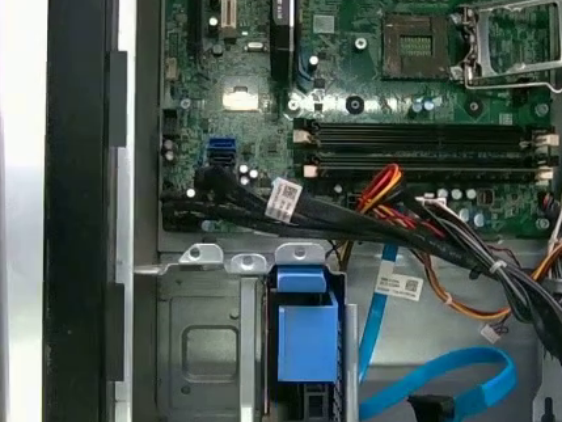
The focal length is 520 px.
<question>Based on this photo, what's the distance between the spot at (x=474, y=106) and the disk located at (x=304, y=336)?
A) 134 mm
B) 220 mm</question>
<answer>B) 220 mm</answer>
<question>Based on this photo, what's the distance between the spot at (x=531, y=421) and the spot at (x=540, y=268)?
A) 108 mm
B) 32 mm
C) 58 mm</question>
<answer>A) 108 mm</answer>
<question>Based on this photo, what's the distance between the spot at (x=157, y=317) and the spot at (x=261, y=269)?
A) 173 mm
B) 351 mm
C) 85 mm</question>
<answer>A) 173 mm</answer>
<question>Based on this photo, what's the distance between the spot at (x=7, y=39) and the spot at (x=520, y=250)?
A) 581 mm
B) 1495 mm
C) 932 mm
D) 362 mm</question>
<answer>D) 362 mm</answer>
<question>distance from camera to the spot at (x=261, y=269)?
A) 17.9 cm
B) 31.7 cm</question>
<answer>A) 17.9 cm</answer>
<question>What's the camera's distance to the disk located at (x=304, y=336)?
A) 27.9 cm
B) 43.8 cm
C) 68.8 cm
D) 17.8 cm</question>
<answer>D) 17.8 cm</answer>
